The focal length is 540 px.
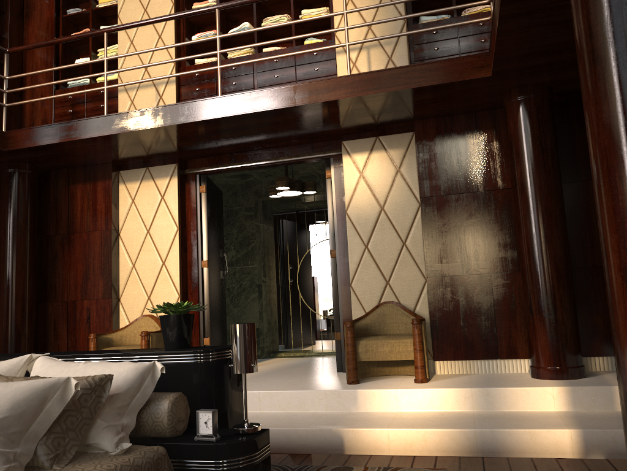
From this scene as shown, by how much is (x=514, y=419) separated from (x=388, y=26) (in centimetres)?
313

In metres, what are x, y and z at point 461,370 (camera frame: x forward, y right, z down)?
(3.93, 1.07, 0.97)

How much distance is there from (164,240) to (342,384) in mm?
2080

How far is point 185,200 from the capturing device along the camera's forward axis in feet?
16.1

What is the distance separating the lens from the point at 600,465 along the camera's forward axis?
255 cm

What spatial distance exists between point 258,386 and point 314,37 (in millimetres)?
3147

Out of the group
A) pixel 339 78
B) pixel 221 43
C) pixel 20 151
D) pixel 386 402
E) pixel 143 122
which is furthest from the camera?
pixel 221 43

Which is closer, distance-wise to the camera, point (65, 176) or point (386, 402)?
point (386, 402)

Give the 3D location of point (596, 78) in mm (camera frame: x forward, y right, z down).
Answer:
(1547, 805, -447)

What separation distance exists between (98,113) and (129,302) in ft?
6.07

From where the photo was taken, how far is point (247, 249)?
20.6 feet

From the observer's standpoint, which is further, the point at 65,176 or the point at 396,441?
the point at 65,176

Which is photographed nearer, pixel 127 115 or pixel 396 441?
pixel 396 441

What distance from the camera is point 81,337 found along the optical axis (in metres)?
4.78

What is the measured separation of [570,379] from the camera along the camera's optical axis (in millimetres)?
3376

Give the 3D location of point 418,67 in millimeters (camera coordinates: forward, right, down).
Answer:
(3588, 694, -1111)

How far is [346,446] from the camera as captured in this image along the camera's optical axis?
2978 mm

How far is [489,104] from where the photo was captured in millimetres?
3959

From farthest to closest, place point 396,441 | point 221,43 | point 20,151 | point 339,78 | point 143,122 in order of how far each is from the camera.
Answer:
point 221,43
point 20,151
point 143,122
point 339,78
point 396,441

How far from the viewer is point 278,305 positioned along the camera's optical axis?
6.44 meters

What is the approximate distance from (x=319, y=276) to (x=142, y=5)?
3368 mm

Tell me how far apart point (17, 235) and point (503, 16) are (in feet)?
13.6

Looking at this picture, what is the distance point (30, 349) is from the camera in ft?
15.2
